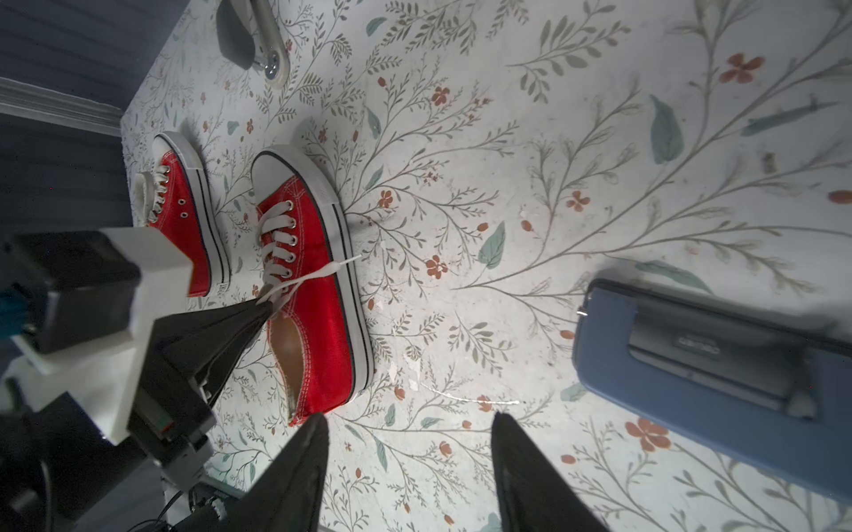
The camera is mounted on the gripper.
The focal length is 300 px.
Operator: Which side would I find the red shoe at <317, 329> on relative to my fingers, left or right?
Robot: left
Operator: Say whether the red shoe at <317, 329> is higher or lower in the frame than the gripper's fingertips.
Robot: higher
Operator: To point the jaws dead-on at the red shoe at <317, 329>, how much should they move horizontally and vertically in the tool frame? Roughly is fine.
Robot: left by 0.08 m / down by 0.08 m
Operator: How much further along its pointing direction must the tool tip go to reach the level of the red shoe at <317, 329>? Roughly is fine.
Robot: around 0.15 m
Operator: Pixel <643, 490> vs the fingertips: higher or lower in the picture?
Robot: lower
